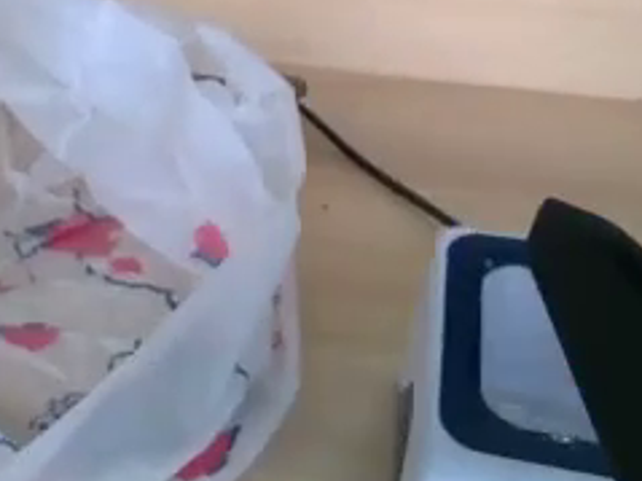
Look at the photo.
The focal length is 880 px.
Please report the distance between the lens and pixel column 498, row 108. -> 22.1 in
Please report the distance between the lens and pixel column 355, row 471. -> 12.1 in
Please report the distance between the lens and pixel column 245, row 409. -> 11.8 in
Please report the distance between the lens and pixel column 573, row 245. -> 4.8 in
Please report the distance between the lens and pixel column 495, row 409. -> 10.2 in
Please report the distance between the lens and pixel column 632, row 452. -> 4.3 in
